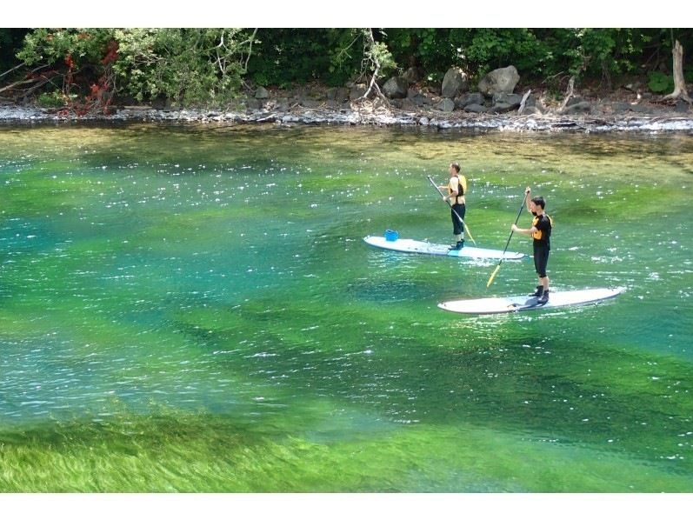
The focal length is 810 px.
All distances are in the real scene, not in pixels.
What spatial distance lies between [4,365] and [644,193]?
15145 mm

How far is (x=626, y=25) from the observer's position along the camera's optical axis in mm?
28588

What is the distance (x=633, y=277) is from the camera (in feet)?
46.5

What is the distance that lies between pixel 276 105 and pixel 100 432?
25109 mm

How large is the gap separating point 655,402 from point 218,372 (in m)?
5.64

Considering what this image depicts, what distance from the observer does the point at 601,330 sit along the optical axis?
39.5 ft

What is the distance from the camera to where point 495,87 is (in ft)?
104

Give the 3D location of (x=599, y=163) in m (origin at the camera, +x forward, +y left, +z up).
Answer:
(23.46, -7.36, 2.82)

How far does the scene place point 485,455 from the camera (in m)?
8.81

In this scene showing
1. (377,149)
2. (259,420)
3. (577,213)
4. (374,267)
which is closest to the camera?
(259,420)

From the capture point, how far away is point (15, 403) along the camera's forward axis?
1023 centimetres

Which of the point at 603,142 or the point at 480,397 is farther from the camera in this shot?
the point at 603,142

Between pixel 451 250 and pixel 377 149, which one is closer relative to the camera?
pixel 451 250

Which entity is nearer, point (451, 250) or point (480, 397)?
point (480, 397)

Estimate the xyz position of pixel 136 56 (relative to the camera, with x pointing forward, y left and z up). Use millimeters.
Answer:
(31723, 8239, 7982)

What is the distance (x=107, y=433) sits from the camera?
9462 millimetres

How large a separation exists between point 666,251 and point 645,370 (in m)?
5.43

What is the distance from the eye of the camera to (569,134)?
28105 mm

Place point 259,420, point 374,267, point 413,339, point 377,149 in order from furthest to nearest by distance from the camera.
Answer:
1. point 377,149
2. point 374,267
3. point 413,339
4. point 259,420

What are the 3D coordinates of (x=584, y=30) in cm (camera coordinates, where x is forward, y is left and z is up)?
(3035, -897, 862)

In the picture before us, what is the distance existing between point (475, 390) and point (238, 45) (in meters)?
22.5

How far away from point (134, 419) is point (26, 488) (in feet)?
5.24

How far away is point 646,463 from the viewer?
8631 millimetres
